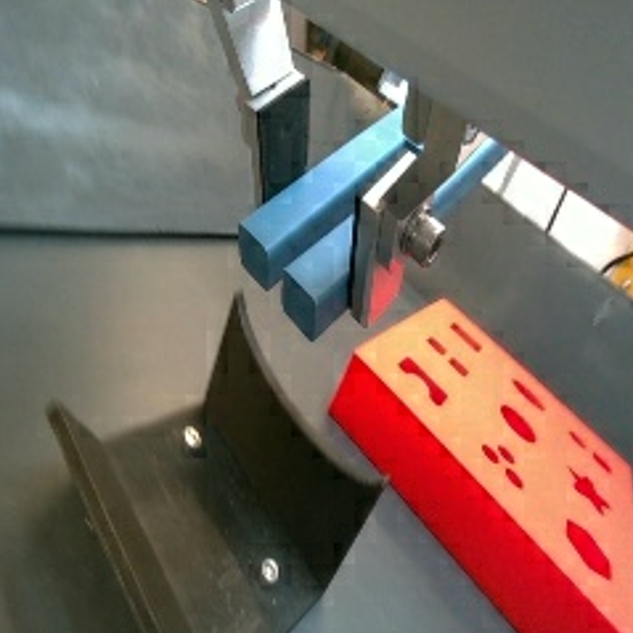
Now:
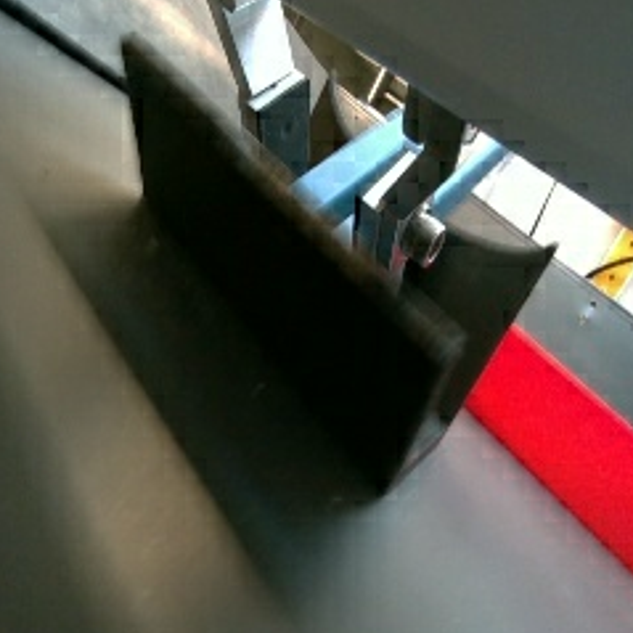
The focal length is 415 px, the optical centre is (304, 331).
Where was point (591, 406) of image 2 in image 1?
[504, 514]
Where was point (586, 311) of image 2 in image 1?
[601, 311]
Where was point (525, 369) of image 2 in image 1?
[450, 476]
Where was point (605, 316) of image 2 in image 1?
[622, 314]
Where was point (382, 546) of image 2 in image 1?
out of view
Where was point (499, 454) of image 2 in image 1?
[419, 556]
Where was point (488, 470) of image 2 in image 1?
[384, 598]
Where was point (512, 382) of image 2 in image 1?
[440, 485]
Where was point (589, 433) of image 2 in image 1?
[503, 536]
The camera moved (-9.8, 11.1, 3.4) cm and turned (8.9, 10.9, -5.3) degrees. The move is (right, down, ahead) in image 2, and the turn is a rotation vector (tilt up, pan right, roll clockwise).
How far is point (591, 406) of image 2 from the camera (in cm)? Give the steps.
Match in image 1: (504, 514)
Lens distortion: small, but non-square pixels can throw off triangulation
Depth ≈ 24.0 cm
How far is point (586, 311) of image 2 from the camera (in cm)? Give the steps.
Match in image 1: (601, 311)
Lens distortion: small
Corrected for the turn = (601, 311) rotated by (-8.9, -10.9, 5.3) degrees = (494, 396)
Parallax in x = 494 - 586 = -92 px
Pixels from centre = 494 - 304 = 190 px
Depth = (focal length * move right - pixels from centre * move ahead) / parallax = (415 * (-9.8) - 190 * 3.4) / (-92) = (-4067 - 646) / (-92) = -4713 / (-92) = 51.2 cm
